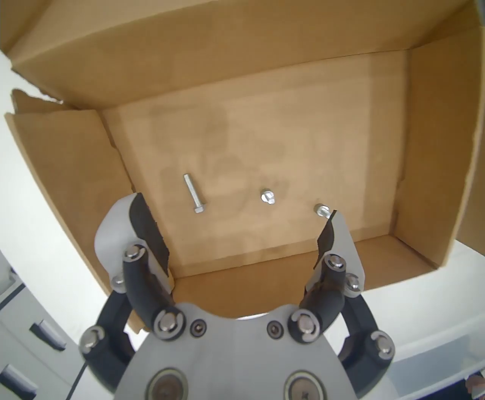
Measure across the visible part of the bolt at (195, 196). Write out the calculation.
Physical span ≈ 4.1 cm
Edge pixels: (188, 173), (200, 212)
Span in pixels = √((200 - 188)² + (212 - 173)²) = 41 px
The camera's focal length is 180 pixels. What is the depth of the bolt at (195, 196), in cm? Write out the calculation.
Distance from the camera = focal length · physical span / span in pixels = 180 · 4.1 / 41 = 18.0 cm
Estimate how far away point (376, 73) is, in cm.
15.7
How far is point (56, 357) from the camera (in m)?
0.50
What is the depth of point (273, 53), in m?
0.14
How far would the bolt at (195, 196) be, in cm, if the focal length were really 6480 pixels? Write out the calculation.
Distance from the camera = focal length · physical span / span in pixels = 6480 · 4.1 / 41 = 648.0 cm
